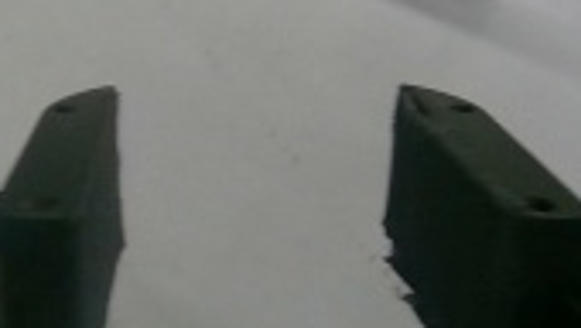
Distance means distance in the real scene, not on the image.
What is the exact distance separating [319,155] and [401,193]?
88mm

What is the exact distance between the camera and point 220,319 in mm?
165

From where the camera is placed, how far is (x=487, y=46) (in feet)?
0.699

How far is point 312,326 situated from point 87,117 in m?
0.090

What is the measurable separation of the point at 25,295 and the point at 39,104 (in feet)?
0.418

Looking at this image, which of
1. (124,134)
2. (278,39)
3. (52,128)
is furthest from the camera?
(278,39)

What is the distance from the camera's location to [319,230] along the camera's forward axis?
0.586 ft

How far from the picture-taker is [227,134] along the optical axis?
190 millimetres

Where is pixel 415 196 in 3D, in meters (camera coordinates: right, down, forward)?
(0.015, 0.004, 0.097)

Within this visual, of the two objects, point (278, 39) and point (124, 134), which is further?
point (278, 39)

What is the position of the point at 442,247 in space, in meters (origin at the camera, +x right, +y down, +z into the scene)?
(0.017, 0.010, 0.091)

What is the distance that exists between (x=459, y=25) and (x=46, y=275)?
0.168m

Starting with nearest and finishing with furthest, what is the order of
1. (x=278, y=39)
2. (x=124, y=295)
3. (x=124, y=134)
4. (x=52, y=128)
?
(x=52, y=128), (x=124, y=295), (x=124, y=134), (x=278, y=39)

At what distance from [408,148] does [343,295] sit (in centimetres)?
7.8

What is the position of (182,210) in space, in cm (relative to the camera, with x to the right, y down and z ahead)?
(-2.6, 1.1, 17.8)

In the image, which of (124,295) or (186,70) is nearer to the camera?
(124,295)

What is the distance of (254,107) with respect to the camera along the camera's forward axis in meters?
0.195

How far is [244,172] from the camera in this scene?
185mm

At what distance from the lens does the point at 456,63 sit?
8.23 inches

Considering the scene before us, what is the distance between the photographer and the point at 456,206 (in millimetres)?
87

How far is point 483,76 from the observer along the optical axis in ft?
0.679
